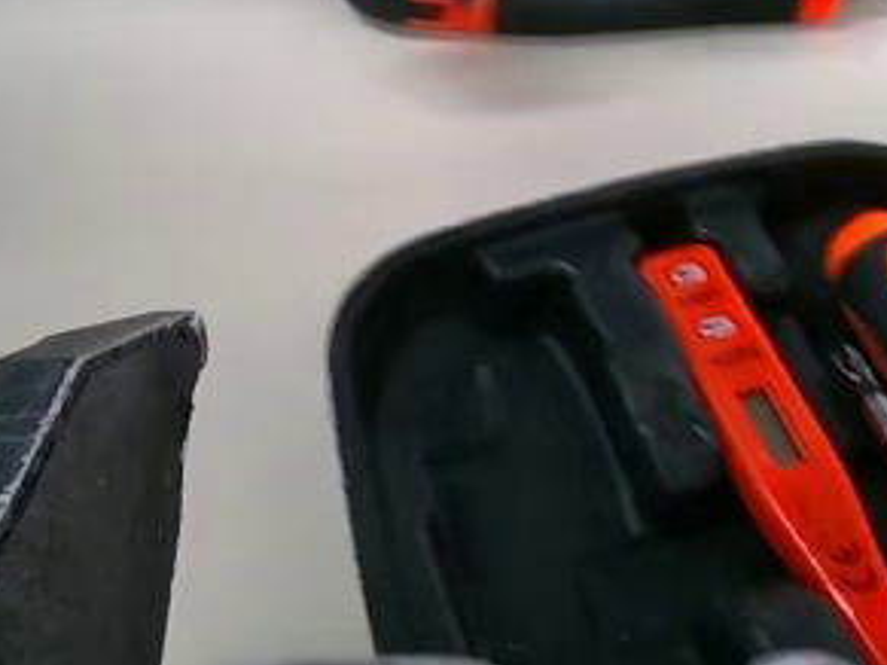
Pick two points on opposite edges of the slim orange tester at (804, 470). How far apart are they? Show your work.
True span: about 1.8 cm
Edges: (744, 500), (837, 454)
Span in pixels = sqrt((837 - 744)^2 + (500 - 454)^2) = 104 px
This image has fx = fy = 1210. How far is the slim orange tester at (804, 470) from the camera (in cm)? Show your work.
Distance from the camera = focal length * true span / span in pixels = 1210 * 1.8 / 104 = 20.9 cm
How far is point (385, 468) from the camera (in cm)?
20.4
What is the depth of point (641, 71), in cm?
30.3
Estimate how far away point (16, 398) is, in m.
0.07
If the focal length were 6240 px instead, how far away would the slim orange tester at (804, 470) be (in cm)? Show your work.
Distance from the camera = focal length * true span / span in pixels = 6240 * 1.8 / 104 = 108.0 cm
